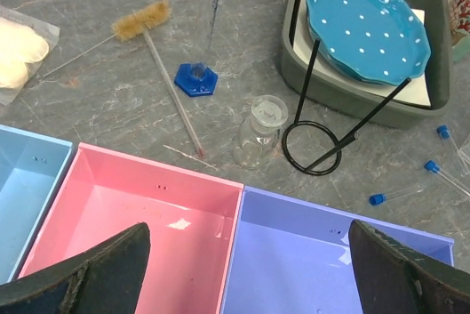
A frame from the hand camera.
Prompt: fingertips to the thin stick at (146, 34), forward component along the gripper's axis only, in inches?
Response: 14.6 inches.

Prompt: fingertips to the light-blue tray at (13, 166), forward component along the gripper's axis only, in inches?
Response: 6.1 inches.

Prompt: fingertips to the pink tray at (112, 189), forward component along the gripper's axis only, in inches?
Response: 5.9 inches.

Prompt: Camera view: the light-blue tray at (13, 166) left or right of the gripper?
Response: Left.

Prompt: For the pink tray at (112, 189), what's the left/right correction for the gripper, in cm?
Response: 14.5 centimeters to the left.

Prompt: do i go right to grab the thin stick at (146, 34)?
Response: No.

